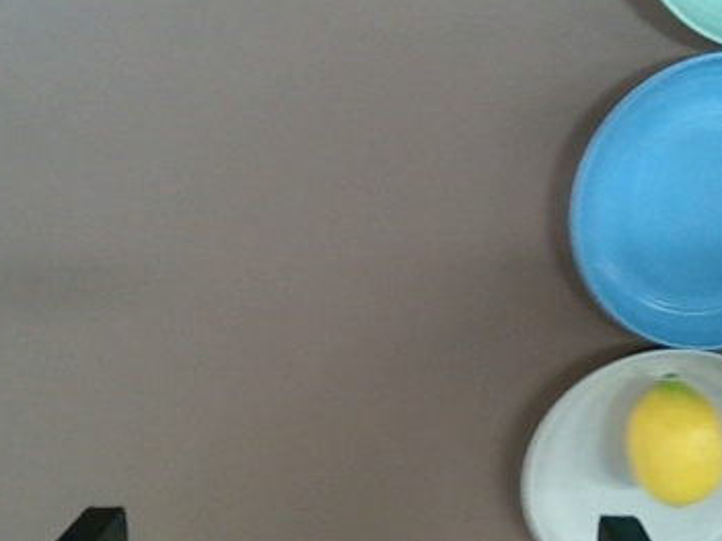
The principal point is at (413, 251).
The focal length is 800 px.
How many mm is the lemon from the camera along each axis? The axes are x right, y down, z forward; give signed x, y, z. (173, 116, 526)
